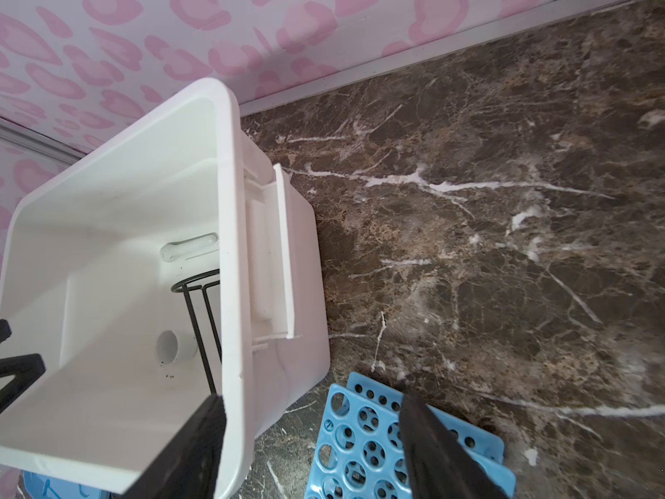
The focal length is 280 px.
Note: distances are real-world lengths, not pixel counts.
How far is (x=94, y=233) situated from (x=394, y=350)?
37.7 cm

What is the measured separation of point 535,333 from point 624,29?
0.242 meters

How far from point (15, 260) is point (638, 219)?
56.2 centimetres

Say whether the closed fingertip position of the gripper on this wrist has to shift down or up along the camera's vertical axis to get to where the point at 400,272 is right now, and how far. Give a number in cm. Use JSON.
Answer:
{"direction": "up", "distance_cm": 3.0}

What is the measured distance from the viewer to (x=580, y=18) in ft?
0.857

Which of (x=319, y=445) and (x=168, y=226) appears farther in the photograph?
(x=168, y=226)

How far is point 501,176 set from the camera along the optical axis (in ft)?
0.863

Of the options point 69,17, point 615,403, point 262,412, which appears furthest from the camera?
point 69,17

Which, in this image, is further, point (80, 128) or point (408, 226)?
point (80, 128)

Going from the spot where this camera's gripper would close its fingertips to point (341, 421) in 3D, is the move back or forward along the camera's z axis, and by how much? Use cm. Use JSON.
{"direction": "forward", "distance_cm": 12.9}

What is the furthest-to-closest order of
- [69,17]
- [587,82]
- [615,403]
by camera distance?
1. [69,17]
2. [587,82]
3. [615,403]

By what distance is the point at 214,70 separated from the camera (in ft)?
1.234

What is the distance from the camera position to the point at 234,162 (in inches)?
6.21

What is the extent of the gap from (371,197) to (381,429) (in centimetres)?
20.2

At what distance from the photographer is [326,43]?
13.24 inches

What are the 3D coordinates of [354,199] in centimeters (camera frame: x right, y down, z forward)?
(2.3, -5.2, 31.4)

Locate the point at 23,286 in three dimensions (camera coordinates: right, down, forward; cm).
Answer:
(-32.8, 3.6, 26.9)

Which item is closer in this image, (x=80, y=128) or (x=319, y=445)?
(x=319, y=445)

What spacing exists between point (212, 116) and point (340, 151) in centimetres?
16.5

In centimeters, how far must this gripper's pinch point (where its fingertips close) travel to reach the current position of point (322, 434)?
16.1

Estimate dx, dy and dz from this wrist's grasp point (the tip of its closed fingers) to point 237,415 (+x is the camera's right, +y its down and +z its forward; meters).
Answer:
(-0.036, 0.023, 0.036)

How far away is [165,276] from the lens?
0.405 meters

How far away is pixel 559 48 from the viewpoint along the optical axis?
0.864 ft

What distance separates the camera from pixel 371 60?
358mm

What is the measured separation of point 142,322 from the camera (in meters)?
0.373

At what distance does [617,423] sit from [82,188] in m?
0.480

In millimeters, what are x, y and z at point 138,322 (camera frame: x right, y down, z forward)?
(-271, 95, 368)
